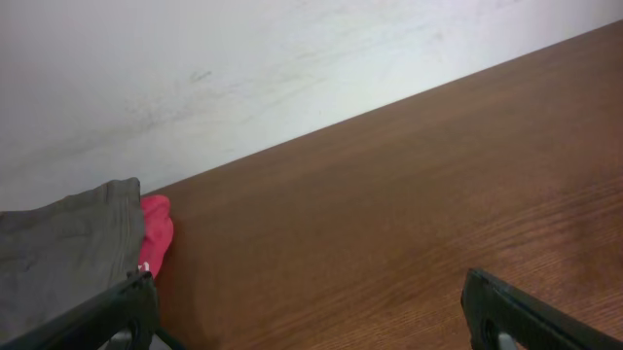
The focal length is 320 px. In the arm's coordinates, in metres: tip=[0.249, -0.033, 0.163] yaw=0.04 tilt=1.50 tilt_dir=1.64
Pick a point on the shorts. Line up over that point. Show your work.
Shorts: at (58, 254)
Going straight down, the gripper lands: below the picture
Gap right in the picture: about -0.349 m
Gap up in the picture: about 0.210 m
Picture right, in the arm's axes = (cos(yaw), sin(yaw)) = (cos(0.04), sin(0.04)) = (0.999, 0.040)
Picture up, in the arm's axes = (-sin(yaw), cos(yaw)) = (-0.040, 0.999)
Move = gap right * picture right + gap up * picture up = -0.349 * (0.999, 0.040) + 0.210 * (-0.040, 0.999) = (-0.357, 0.196) m
New position = tip + move = (0.249, -0.033) + (-0.357, 0.196) = (-0.108, 0.163) m
Distance to move = sqrt((-0.357)^2 + 0.196^2) = 0.407 m
Lined up before moving (within 0.02 m)? 0.407 >= 0.02, so no
